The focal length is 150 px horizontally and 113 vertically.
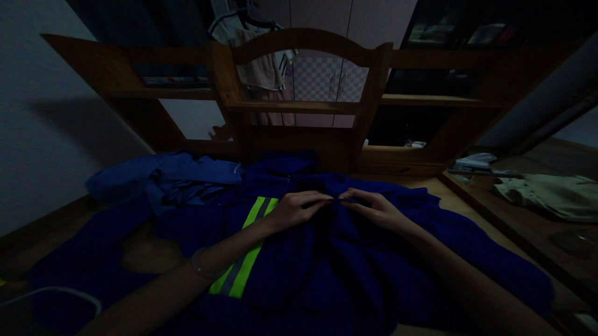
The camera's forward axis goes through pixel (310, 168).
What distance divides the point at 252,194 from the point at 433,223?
41.3 centimetres

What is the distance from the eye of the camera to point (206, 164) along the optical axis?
39.5 centimetres

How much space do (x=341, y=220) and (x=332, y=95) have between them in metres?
1.522

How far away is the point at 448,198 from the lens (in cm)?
40.5

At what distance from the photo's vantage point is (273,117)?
4.176 feet

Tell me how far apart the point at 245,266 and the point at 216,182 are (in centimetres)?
24.8

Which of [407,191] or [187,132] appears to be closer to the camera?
[407,191]

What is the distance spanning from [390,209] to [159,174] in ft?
1.654

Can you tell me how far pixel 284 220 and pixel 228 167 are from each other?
11.20 inches

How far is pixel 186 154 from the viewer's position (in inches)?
16.04

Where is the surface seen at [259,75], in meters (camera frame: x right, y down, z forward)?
(-0.350, -0.849, 0.994)

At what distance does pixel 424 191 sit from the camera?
1.125 feet

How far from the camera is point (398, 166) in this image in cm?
49.0

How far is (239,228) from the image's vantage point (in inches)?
11.20

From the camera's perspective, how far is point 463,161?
1.357m

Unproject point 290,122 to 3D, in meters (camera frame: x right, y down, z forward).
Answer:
(-0.200, -0.620, 1.467)

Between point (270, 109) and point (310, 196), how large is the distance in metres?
0.334

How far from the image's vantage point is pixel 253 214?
311mm

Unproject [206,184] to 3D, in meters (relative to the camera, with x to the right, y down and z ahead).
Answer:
(-0.259, 0.053, 0.361)
